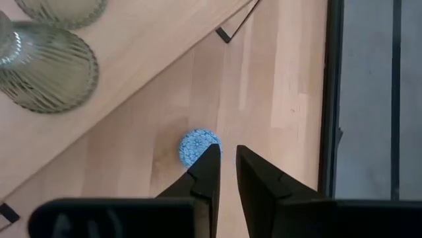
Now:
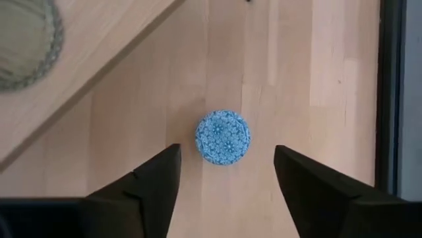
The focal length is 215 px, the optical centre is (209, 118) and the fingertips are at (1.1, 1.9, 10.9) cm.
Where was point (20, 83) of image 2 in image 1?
[66, 109]
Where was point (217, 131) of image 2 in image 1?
[197, 145]
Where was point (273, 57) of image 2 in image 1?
[243, 88]
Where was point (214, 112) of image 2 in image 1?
[195, 130]
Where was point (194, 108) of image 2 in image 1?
[179, 125]
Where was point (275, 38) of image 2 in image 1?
[246, 73]
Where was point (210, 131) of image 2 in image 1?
[191, 145]
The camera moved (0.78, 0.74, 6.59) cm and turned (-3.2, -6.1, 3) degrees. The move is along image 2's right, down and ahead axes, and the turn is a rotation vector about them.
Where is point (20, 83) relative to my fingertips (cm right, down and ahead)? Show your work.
Match in image 1: (66, 109)
Lens distortion: small
Without the rotation = (66, 109) rotated by (3.2, 6.1, -3) degrees = (96, 104)
Parallax in x = 96 − 20 = 76 px
Pixels from centre = 96 − 209 = -113 px
Depth = (focal length × move right − pixels from centre × move ahead) ÷ parallax = (215 × 0.78 − (-113) × 6.59) ÷ 76 = (167.7 − (-744.67)) ÷ 76 = 912.37 ÷ 76 = 12.0 cm
Right of the camera ≈ -10.7 cm
Down from the camera ≈ -2.0 cm
Offset = (right, down, depth) − fingertips = (-10.7, -2.0, 12.0) − (1.1, 1.9, 10.9) = (-11.8, -3.9, 1.1) cm
If I closed now, would that point be between the fingertips? no
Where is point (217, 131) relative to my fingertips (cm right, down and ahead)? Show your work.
Match in image 1: (197, 145)
Lens distortion: small
Without the rotation = (197, 145) rotated by (3.2, 6.1, -3) degrees = (221, 133)
Parallax in x = 221 − 217 = 4 px, too small to triangulate
Depth by eye ≈ 23.7 cm
Right of the camera = (x − centre x) × depth ÷ focal length = (217 − 209) × 23.7 ÷ 215 = 0.9 cm
Down from the camera = (y − centre y) × depth ÷ focal length = (131 − 118) × 23.7 ÷ 215 = 1.4 cm
Offset = (right, down, depth) − fingertips = (0.9, 1.4, 23.7) − (1.1, 1.9, 10.9) = (-0.2, -0.5, 12.8) cm
If I closed now, would that point be between the fingertips? no
